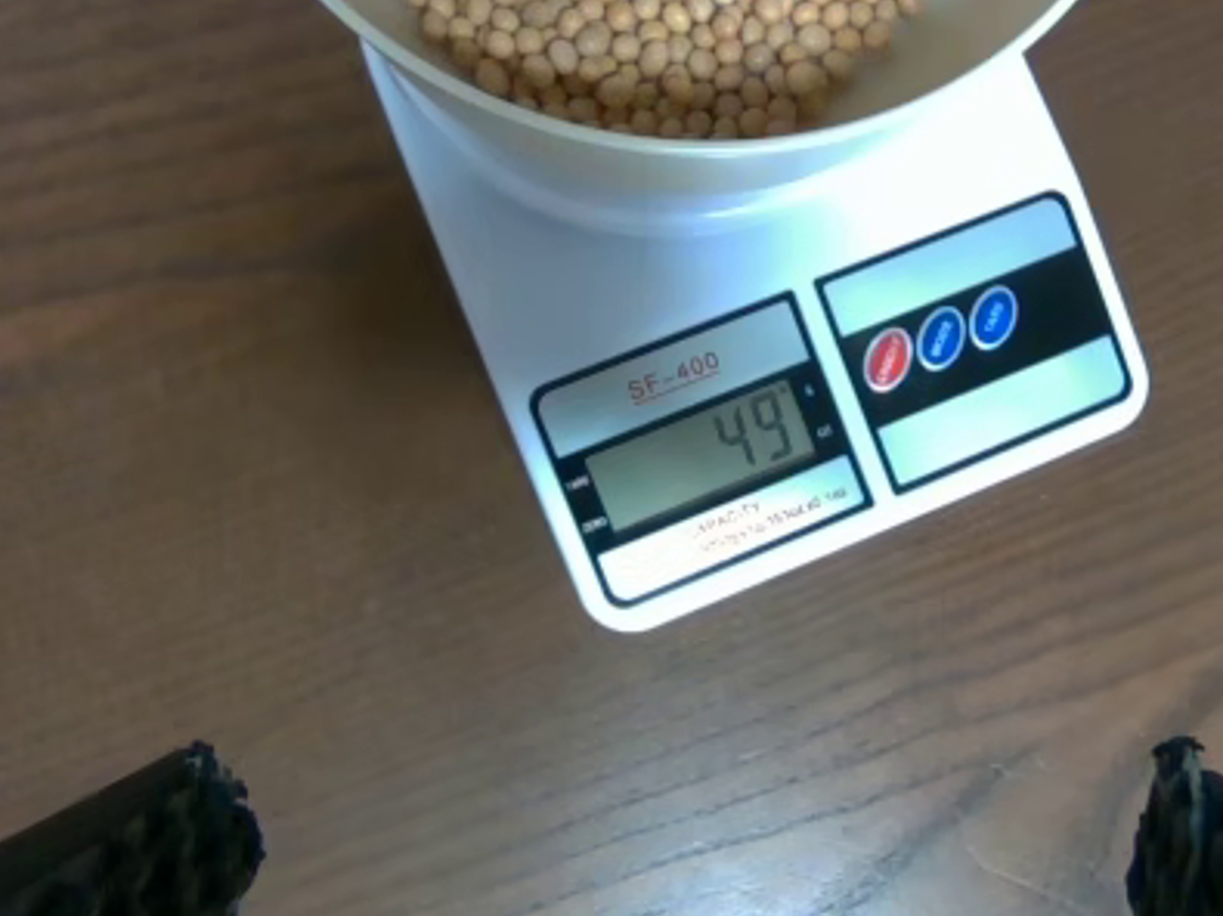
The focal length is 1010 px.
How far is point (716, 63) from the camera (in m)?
0.220
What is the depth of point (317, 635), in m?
0.250
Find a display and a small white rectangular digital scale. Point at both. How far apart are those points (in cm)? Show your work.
Display: pixel (738, 440), depth ≈ 24.4 cm
Small white rectangular digital scale: pixel (787, 369), depth ≈ 24.5 cm
Difference in the image plane ≈ 2.1 cm
Depth difference = 24.5 - 24.4 = 0.1 cm
Total distance = √(difference in the image plane² + depth difference²) = √(2.1² + 0.1²) = 2.1 cm
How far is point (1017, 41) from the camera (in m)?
0.165
